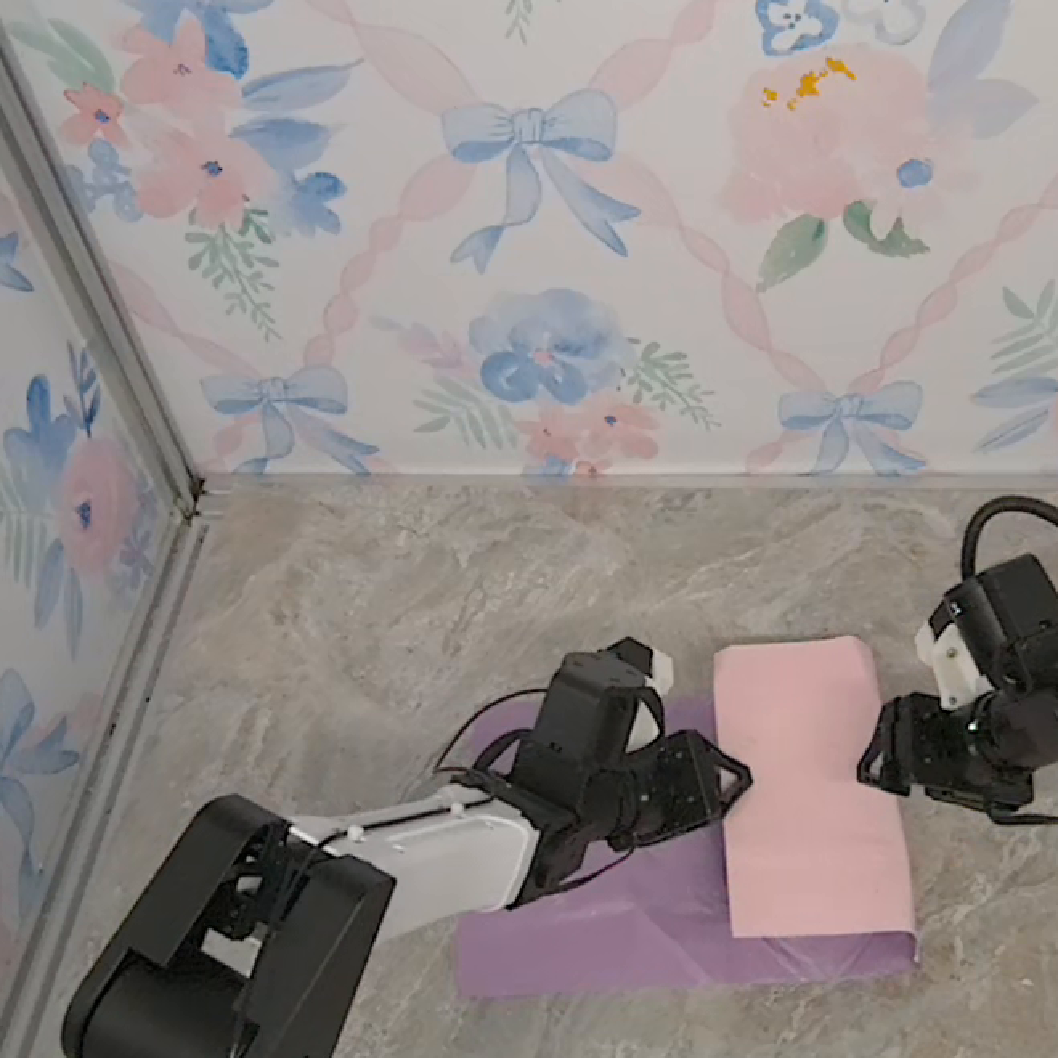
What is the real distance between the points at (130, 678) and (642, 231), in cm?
63.7
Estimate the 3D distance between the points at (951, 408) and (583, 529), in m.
0.395
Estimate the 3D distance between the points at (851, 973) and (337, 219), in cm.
76.9
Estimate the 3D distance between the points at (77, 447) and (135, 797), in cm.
33.2
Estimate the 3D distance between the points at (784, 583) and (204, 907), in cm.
75.1
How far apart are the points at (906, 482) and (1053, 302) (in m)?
0.241
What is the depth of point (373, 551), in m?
1.192
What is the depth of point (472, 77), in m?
0.963
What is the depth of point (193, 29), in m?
0.924
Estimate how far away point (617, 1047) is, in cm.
87.6
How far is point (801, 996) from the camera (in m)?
0.904
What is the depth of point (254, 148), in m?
1.000
